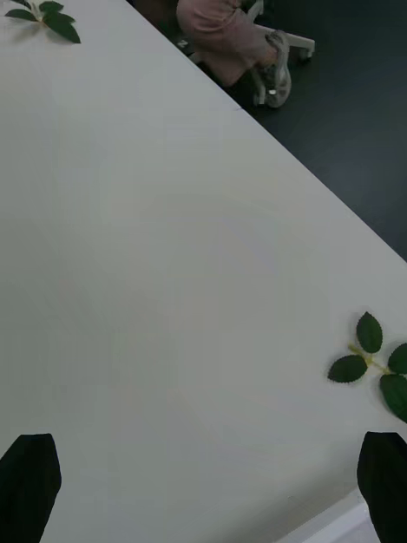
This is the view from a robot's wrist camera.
Which is farther away in this picture, the spot at (x=384, y=131) or the spot at (x=16, y=210)? Answer: the spot at (x=384, y=131)
Between the spot at (x=293, y=111) and the spot at (x=67, y=421), how far is it in inches? Answer: ~65.8 inches
i need the depth for the spot at (x=174, y=179)
Use inches. Answer: ~19.1 inches
